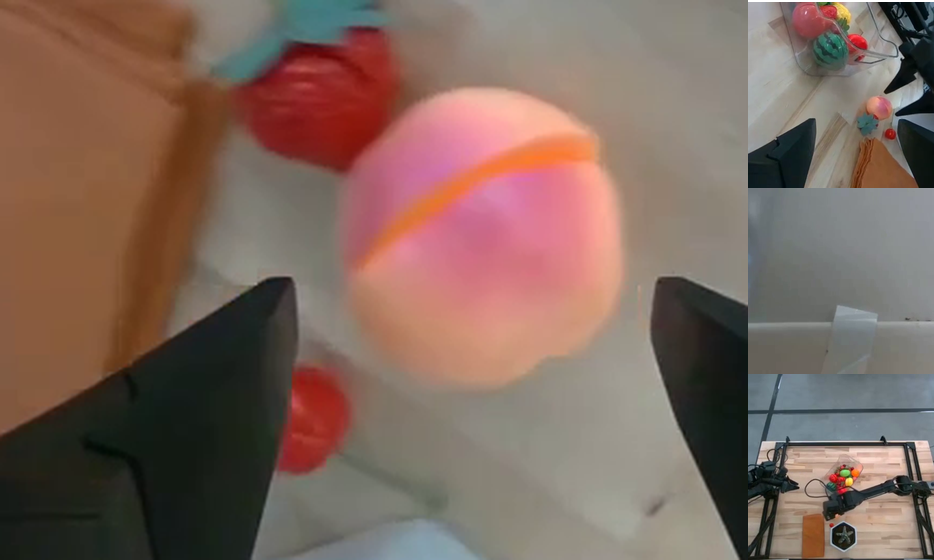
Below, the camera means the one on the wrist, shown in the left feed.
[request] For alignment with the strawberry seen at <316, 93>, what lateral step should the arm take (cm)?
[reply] left: 3.1 cm
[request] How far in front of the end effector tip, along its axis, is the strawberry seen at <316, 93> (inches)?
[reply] 1.2 in
